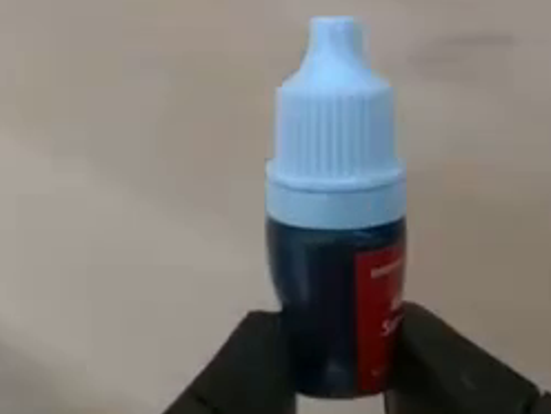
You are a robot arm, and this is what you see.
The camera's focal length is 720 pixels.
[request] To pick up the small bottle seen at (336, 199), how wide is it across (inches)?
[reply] 0.7in.
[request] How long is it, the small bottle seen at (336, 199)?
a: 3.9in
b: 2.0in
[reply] b
